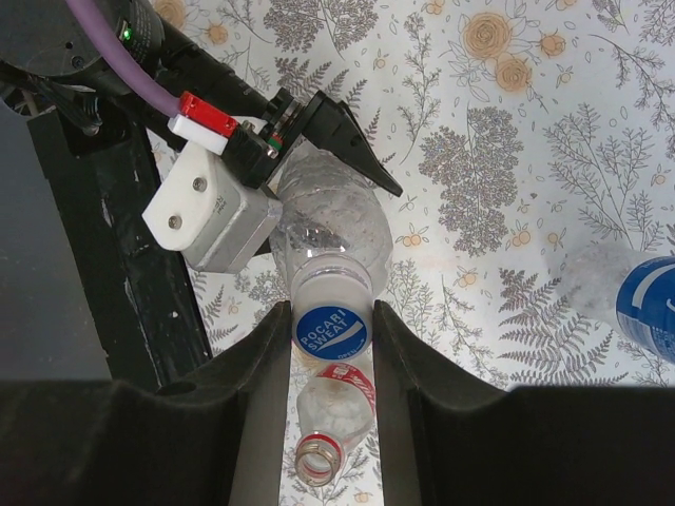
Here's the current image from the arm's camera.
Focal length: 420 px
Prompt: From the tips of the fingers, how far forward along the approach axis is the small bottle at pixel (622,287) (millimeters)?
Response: roughly 76mm

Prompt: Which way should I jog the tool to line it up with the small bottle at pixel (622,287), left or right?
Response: right

